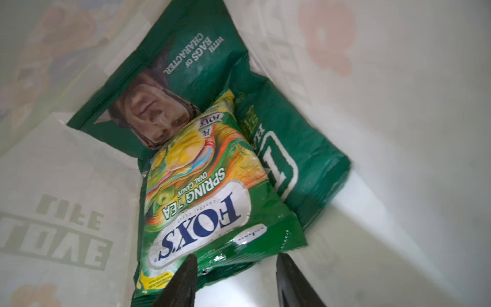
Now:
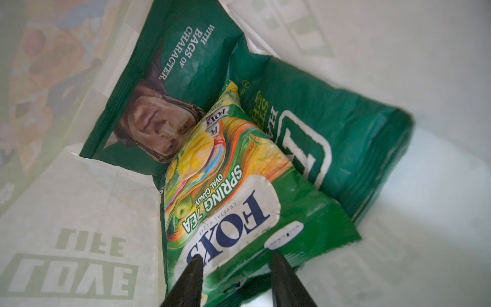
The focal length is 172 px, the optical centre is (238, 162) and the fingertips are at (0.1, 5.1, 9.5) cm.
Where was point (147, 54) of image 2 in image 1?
[156, 47]
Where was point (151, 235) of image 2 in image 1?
[128, 215]
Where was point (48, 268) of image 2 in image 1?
[28, 230]
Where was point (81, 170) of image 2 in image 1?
[66, 139]
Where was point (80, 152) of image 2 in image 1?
[67, 121]
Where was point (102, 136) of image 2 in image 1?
[95, 111]
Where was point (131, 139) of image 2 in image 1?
[124, 121]
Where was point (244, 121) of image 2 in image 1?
[234, 131]
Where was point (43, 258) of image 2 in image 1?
[23, 220]
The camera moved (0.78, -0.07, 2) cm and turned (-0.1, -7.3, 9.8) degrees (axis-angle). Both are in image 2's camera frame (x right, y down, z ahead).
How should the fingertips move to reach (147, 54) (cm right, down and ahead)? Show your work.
Match in image 1: (156, 47)
Lens distortion: small, but non-square pixels can throw off triangulation
Depth ~ 14.1 cm
Right of the camera ~ -7.4 cm
Down from the camera ~ -8.2 cm
From the fingertips = (right, down, depth) - fingertips = (-7.4, -8.2, 14.1) - (0.1, 5.1, 9.5) = (-7.5, -13.3, 4.6) cm
Is that point where the fingertips would close? no
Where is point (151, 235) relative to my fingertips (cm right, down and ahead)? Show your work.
Match in image 1: (128, 215)
Lens distortion: small
With the camera's turn undone = (128, 215) rotated by (0.1, 7.3, -9.8) degrees = (166, 226)
Parallax in x = 166 - 151 = 15 px
Pixels from centre = 166 - 238 = -72 px
Depth = (focal length * move right - pixels from centre * move ahead) / parallax = (172 * 0.78 - (-72) * 2) / 15 = (134.16 - (-144)) / 15 = 278.16 / 15 = 18.5 cm
Right of the camera ~ -9.3 cm
Down from the camera ~ 7.3 cm
From the fingertips = (right, down, depth) - fingertips = (-9.3, 7.3, 18.5) - (0.1, 5.1, 9.5) = (-9.4, 2.2, 9.0) cm
Is that point where the fingertips would close? no
